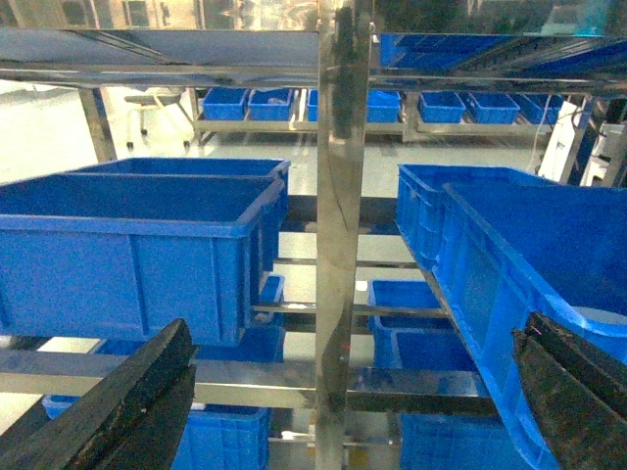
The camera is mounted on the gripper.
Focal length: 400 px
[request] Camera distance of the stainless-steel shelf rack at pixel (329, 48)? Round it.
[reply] ~28 centimeters.
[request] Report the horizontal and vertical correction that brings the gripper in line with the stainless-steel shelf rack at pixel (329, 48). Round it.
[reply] Left: 0 centimeters, up: 5 centimeters.
